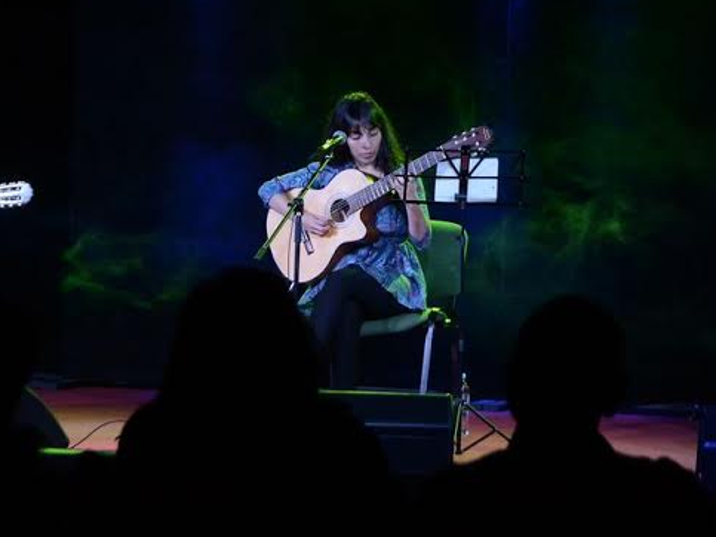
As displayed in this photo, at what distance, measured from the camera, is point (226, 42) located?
7.36 metres

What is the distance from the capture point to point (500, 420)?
665cm

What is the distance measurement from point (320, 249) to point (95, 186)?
2441 millimetres

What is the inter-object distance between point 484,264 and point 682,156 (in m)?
1.31

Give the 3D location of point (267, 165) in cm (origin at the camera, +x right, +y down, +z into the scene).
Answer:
(-55, -63, 732)

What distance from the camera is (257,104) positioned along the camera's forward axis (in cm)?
732

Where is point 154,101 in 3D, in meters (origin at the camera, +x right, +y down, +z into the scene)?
(-1.26, -1.04, 7.48)

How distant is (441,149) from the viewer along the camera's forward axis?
4942 mm

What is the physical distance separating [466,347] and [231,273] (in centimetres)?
527

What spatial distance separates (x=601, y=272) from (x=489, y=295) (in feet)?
2.19

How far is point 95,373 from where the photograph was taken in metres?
7.57

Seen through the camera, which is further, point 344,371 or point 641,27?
point 641,27

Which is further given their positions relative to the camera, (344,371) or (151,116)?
(151,116)

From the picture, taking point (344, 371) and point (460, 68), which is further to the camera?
point (460, 68)

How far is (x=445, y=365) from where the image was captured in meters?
7.18

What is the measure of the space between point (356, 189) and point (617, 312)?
215cm

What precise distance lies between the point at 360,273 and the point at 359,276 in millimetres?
19

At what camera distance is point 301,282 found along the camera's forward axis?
569 cm

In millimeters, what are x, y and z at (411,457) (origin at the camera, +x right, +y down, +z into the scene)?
(161, 569, 3618)

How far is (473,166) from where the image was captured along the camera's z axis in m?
4.95

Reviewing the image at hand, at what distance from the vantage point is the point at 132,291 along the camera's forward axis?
750cm
